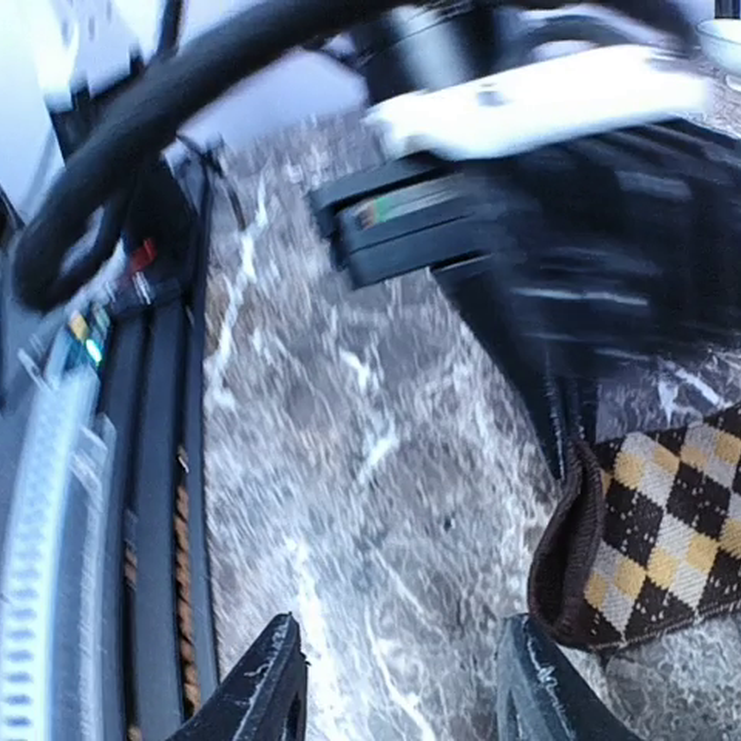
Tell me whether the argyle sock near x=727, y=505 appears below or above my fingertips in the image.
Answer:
above
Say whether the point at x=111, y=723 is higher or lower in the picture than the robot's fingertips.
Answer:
lower
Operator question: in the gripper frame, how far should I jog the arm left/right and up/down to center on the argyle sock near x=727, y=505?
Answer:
right 11.5cm, then down 2.4cm
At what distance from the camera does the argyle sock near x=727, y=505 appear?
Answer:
15.9cm
